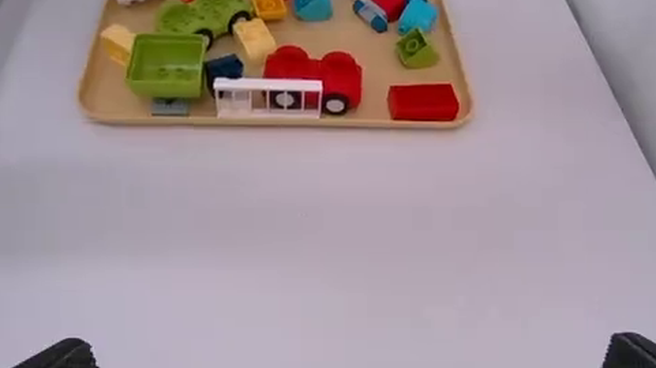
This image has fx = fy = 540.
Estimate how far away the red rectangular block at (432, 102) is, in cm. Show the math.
Physical size ≈ 6.9 cm
Opposite edges: (389, 102), (458, 102)
Size in pixels = 458 - 389 = 69 px
Depth = focal length · physical size / size in pixels = 540 · 6.9 / 69 = 54.0 cm
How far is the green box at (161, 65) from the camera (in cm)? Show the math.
Physical size ≈ 6.4 cm
Opposite edges: (129, 64), (202, 67)
Size in pixels = √((202 - 129)² + (67 - 64)²) = 73 px
Depth = focal length · physical size / size in pixels = 540 · 6.4 / 73 = 47.3 cm
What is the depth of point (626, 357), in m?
0.087
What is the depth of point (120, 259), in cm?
41.2
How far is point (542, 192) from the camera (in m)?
0.502
